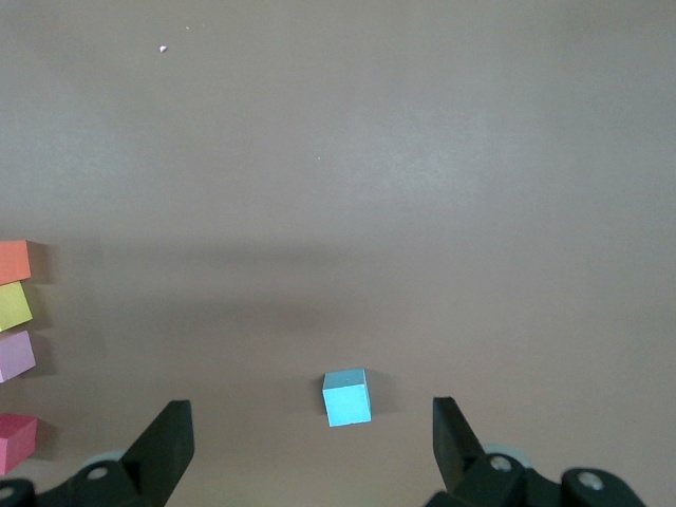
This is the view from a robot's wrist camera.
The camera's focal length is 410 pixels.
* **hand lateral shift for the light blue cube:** right by 22 millimetres
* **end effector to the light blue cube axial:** 399 millimetres
